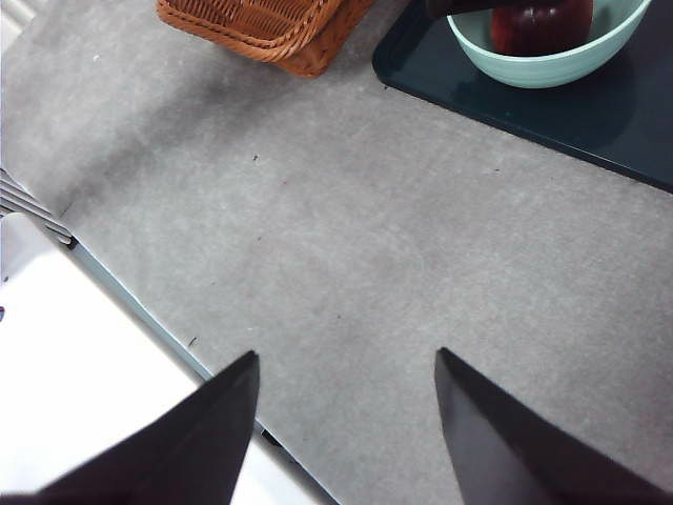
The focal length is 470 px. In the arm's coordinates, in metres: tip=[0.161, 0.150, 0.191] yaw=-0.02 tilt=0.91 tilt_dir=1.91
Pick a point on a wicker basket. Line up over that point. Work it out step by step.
Wicker basket: pixel (300, 36)
Where the gripper would land: (468, 433)
Gap right in the image ≈ -0.078 m
Gap up in the image ≈ 0.263 m
Image right, in the arm's axes = (cos(yaw), sin(yaw)) = (cos(-0.02), sin(-0.02)) = (1.000, -0.020)
Image up, in the arm's axes = (-sin(yaw), cos(yaw)) = (0.020, 1.000)
Move = gap right × image right + gap up × image up = -0.078 × (1.000, -0.020) + 0.263 × (0.020, 1.000) = (-0.073, 0.265) m
New position = tip + move = (0.161, 0.150) + (-0.073, 0.265) = (0.088, 0.415) m
Distance to move = √((-0.073)² + 0.265²) = 0.275 m
Lined up before the move (within 0.02 m)? 0.275 ≥ 0.02, so no
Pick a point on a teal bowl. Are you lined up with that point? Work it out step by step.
Teal bowl: pixel (604, 44)
Where the gripper would land: (468, 433)
Gap right in the image ≈ 0.105 m
Gap up in the image ≈ 0.194 m
Image right, in the arm's axes = (cos(yaw), sin(yaw)) = (cos(-0.02), sin(-0.02)) = (1.000, -0.020)
Image up, in the arm's axes = (-sin(yaw), cos(yaw)) = (0.020, 1.000)
Move = gap right × image right + gap up × image up = 0.105 × (1.000, -0.020) + 0.194 × (0.020, 1.000) = (0.109, 0.192) m
New position = tip + move = (0.161, 0.150) + (0.109, 0.192) = (0.270, 0.342) m
Distance to move = √(0.109² + 0.192²) = 0.221 m
Lined up (within 0.02 m)? 0.221 ≥ 0.02, so no
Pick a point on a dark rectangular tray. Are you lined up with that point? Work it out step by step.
Dark rectangular tray: pixel (608, 118)
Where the gripper would land: (468, 433)
Gap right in the image ≈ 0.107 m
Gap up in the image ≈ 0.181 m
Image right, in the arm's axes = (cos(yaw), sin(yaw)) = (cos(-0.02), sin(-0.02)) = (1.000, -0.020)
Image up, in the arm's axes = (-sin(yaw), cos(yaw)) = (0.020, 1.000)
Move = gap right × image right + gap up × image up = 0.107 × (1.000, -0.020) + 0.181 × (0.020, 1.000) = (0.111, 0.179) m
New position = tip + move = (0.161, 0.150) + (0.111, 0.179) = (0.272, 0.329) m
Distance to move = √(0.111² + 0.179²) = 0.211 m
Lined up (within 0.02 m)? 0.211 ≥ 0.02, so no
